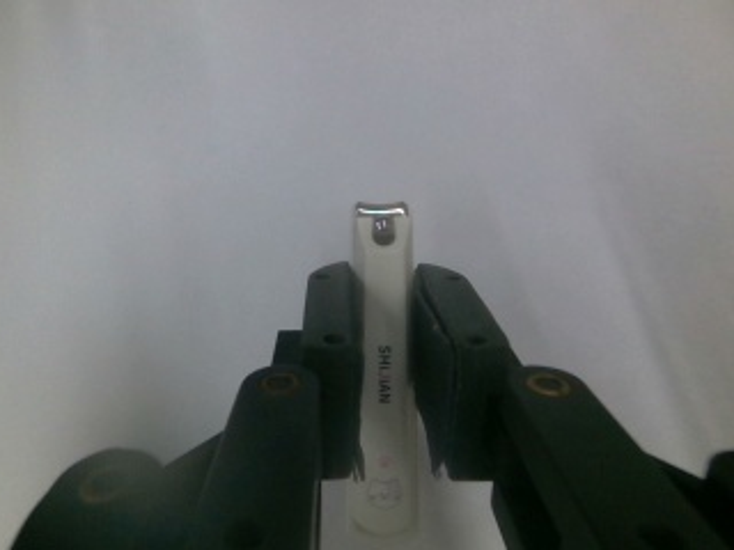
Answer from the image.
- Estimate the camera's range to the silver nail clipper. Reply in plain English. It may not be in the frame, in which case answer "absent".
- The camera is 3.6in from the silver nail clipper.
- Please tell me the depth of the spot at (292,266) as seen from the camera. Reply in plain English.
- Somewhere near 6.0in.
- Hey, which is nearer the camera, the spot at (370,525) or the spot at (716,28)? Reply in plain English.
- The spot at (370,525) is nearer.
